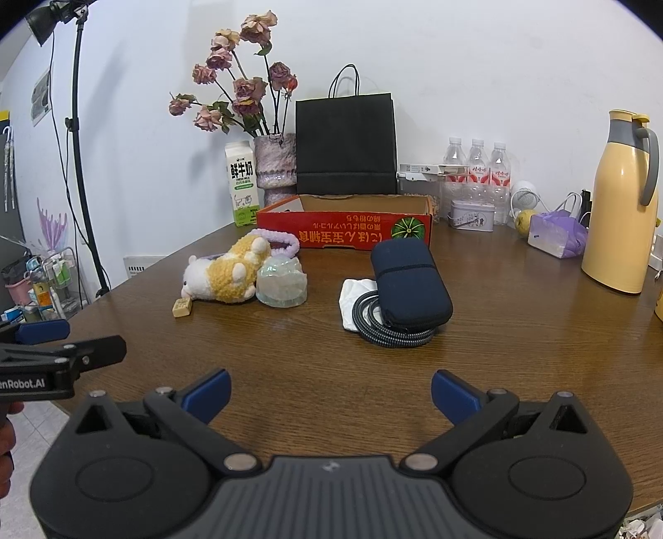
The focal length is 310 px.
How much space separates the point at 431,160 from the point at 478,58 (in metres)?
0.35

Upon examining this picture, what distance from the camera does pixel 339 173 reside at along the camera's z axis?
2.384 ft

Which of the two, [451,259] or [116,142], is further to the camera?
[116,142]

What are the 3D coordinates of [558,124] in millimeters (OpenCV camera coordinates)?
(627, -485, 577)

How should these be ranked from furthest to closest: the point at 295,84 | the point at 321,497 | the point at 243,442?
the point at 295,84 > the point at 243,442 > the point at 321,497

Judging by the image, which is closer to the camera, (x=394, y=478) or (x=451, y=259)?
(x=394, y=478)

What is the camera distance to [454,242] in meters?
0.58

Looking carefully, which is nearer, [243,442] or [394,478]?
[394,478]

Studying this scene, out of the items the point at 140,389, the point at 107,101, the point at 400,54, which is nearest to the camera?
the point at 140,389

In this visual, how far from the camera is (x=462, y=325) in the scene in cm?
31.7

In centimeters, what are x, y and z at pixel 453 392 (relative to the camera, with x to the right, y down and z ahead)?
(4.6, 3.5, 10.7)

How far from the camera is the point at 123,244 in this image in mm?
1204

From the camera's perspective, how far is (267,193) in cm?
80.6

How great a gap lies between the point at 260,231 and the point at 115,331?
0.950 feet

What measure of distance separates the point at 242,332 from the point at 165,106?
1.06 m

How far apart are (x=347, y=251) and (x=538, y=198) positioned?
54.7 centimetres

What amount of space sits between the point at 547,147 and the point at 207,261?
87.8 centimetres

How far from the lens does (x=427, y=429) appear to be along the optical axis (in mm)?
199

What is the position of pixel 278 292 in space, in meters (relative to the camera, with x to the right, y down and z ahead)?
(-0.062, -0.008, 0.353)

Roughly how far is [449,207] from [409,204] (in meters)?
0.12

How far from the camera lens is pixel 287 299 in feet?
1.18

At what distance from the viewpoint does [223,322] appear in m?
0.35

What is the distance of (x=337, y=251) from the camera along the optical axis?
551 millimetres
